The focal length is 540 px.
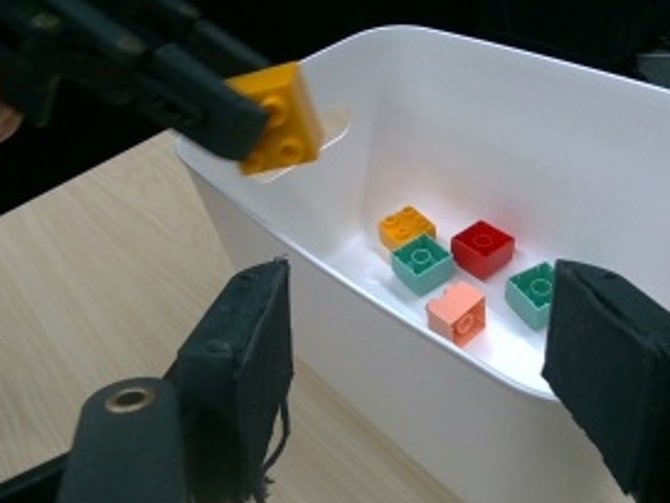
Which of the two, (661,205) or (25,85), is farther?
(661,205)

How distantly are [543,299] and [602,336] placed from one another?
0.843ft

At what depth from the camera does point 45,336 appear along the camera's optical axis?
1.352 ft

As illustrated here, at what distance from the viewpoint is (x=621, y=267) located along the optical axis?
0.310 meters

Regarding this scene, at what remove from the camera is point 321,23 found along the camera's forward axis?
3.795 ft

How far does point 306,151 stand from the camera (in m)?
0.200

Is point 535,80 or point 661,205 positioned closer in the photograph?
point 661,205

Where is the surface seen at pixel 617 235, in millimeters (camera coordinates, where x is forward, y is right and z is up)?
(304, 167, 10)

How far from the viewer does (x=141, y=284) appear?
1.426 ft

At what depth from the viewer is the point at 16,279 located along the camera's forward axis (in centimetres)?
46.9

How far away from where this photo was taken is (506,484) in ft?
0.667

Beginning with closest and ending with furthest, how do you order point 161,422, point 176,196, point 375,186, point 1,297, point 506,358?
1. point 161,422
2. point 506,358
3. point 375,186
4. point 1,297
5. point 176,196

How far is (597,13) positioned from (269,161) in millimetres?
1697

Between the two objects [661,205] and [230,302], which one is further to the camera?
[661,205]

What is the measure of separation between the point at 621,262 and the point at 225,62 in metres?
0.249

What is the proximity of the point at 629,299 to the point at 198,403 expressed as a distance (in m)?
0.066

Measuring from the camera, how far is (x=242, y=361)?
0.071m

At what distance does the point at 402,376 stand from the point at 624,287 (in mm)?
135

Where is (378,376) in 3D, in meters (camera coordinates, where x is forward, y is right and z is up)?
(0.234, 0.019, -0.055)

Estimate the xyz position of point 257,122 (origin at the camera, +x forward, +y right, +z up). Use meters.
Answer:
(0.180, -0.025, 0.043)

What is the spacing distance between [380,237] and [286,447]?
0.165 metres

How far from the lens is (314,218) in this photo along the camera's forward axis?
390mm

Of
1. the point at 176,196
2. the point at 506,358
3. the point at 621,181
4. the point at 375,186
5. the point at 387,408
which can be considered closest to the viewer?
the point at 387,408
